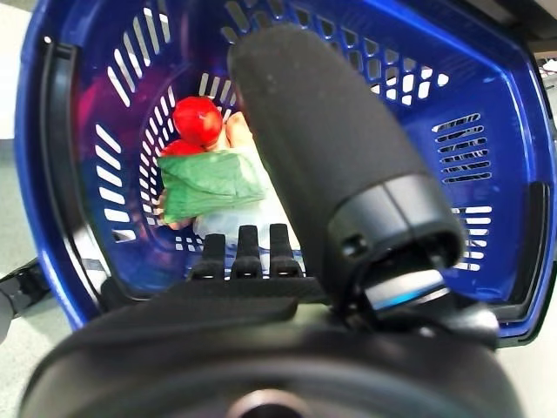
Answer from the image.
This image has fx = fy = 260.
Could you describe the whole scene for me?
A blue plastic basket with slotted sides fills most of the view, with a few items at the bottom, including shiny red ones and something wrapped in green. Black gripper parts cover much of the foreground, with a thick padded piece reaching up over the basket. A pale floor shows around the edges.
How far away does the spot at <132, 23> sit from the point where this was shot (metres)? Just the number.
0.209
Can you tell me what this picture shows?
A black gripper is held over a blue plastic basket with a few red, orange and green items inside.
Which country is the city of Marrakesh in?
Marrakesh is in Morocco.
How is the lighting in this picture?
Bright, with some overexposed areas
